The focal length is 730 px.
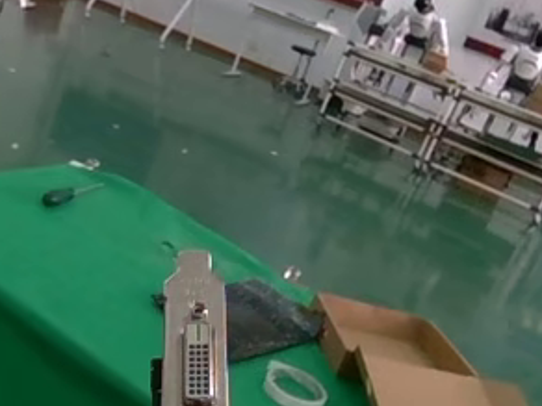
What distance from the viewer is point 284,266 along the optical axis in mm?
3639

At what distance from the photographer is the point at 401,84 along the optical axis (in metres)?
7.243

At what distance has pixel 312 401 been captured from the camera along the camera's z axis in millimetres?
1055

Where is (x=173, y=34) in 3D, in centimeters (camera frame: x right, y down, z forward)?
(-113.2, -195.6, 835.2)

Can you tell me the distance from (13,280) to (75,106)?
3.893 m

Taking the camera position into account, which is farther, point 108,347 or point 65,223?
point 65,223

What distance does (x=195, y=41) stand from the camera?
27.150ft

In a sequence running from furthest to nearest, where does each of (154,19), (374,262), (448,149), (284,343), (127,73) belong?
(154,19)
(448,149)
(127,73)
(374,262)
(284,343)

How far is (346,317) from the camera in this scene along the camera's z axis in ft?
4.283

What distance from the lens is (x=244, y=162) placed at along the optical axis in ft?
16.539

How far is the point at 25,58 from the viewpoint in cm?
538.0

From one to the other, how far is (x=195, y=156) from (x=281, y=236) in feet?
3.315

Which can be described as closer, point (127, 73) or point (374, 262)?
point (374, 262)

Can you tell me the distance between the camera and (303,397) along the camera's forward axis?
3.494ft

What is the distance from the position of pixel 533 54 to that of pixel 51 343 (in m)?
6.716

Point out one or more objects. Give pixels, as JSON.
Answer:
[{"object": "tape ring", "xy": [296, 384]}]

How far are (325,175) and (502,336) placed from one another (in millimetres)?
1974

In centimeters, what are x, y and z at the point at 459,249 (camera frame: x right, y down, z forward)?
(122.3, 30.7, 506.9)
